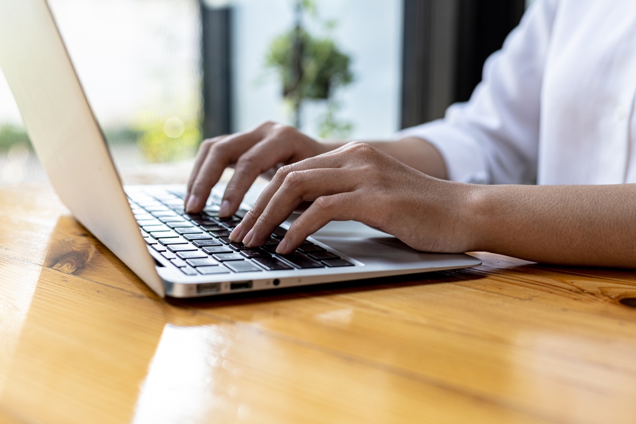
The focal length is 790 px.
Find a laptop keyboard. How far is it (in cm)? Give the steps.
Location: (215, 241)
Opposite edges: (135, 218), (352, 266)
Size in pixels = sqrt((352 - 135)**2 + (266 - 218)**2) = 222 px
True size ~ 17.0 cm
Distance from the camera = focal length * true size / size in pixels = 790 * 17.0 / 222 = 60.5 cm
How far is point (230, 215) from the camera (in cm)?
72.5
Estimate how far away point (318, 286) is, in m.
0.563
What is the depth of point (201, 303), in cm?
53.0
